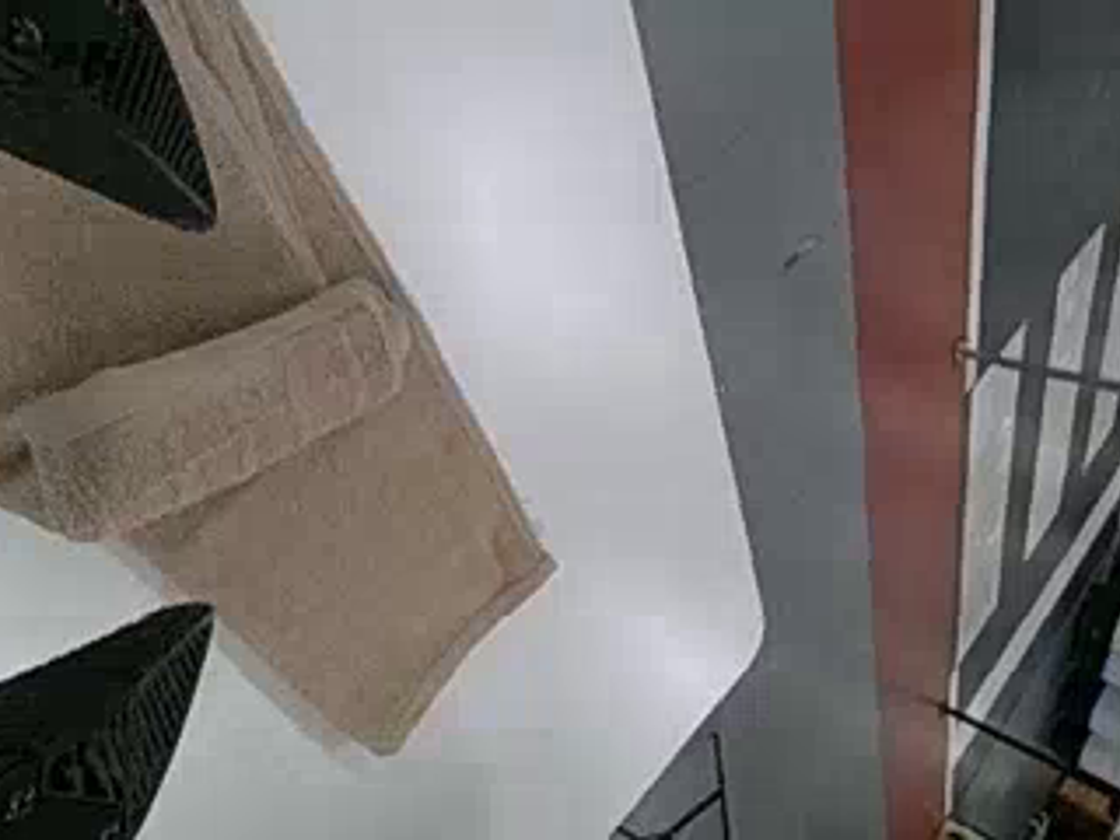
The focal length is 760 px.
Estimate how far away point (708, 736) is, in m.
2.583
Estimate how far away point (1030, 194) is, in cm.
310.6
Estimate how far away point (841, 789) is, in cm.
371.3
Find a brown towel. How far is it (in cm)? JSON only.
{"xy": [96, 334], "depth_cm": 28.8}
